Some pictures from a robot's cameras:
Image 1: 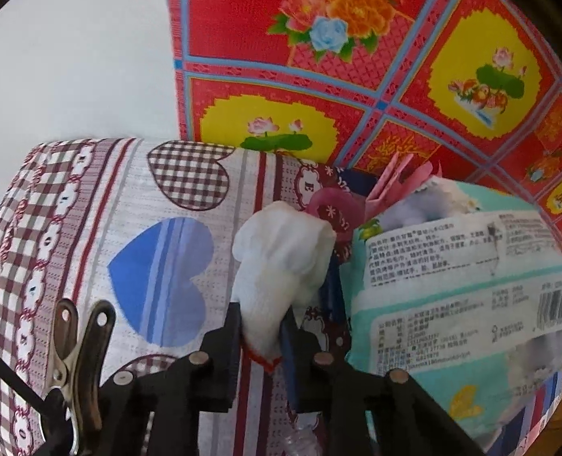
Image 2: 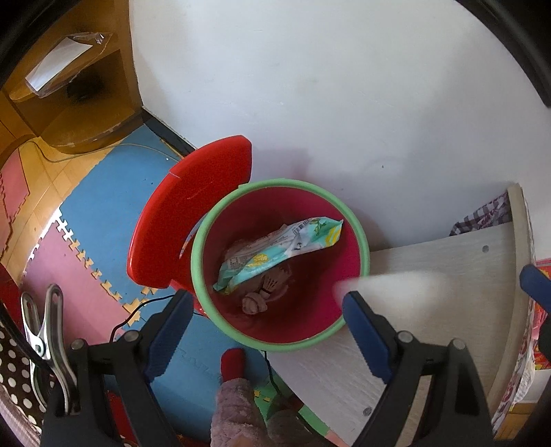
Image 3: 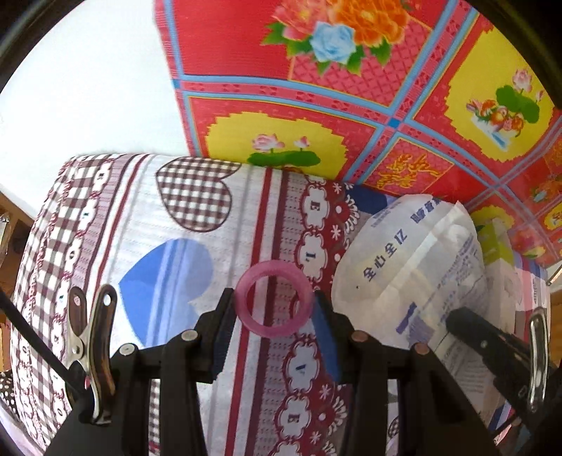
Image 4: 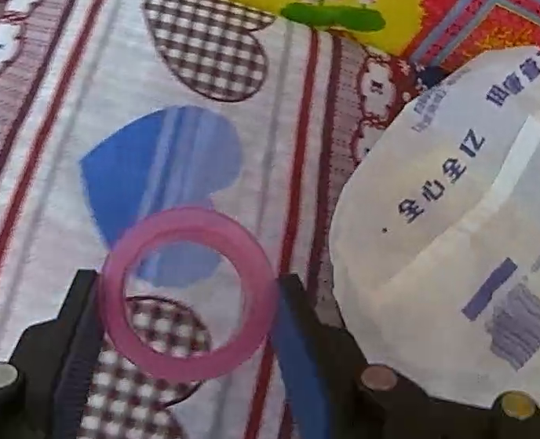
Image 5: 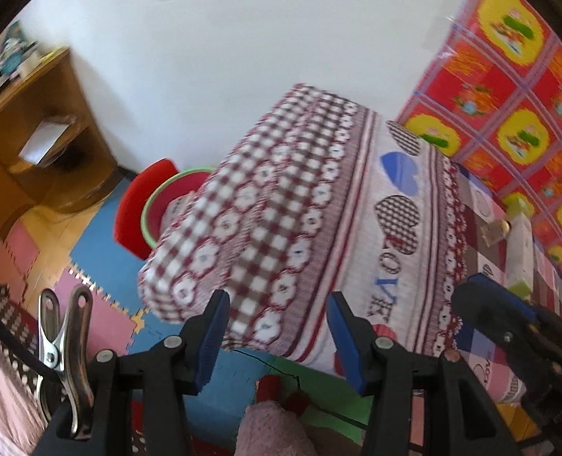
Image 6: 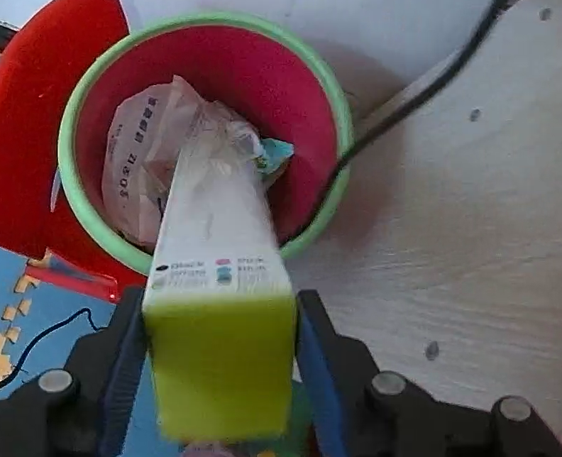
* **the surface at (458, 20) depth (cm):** 38.7
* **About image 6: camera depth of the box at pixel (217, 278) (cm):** 11.2
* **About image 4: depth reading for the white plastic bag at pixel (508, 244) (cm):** 14.5
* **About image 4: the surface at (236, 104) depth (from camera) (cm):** 23.1
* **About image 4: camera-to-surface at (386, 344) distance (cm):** 13.8
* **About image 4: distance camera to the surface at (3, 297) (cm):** 16.9
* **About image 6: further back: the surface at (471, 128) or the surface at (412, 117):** surface at (412, 117)
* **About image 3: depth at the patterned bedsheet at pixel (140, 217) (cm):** 14.6
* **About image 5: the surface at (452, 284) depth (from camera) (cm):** 24.8
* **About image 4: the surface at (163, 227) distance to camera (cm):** 12.1
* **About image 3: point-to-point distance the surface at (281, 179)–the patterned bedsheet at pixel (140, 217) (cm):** 11.7
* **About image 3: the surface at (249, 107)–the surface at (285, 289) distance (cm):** 12.3
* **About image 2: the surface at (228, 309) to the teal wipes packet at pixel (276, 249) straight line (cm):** 12.6
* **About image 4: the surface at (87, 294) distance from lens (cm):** 10.4
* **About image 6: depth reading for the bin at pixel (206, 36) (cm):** 38.2
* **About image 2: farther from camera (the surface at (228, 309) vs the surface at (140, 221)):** surface at (228, 309)
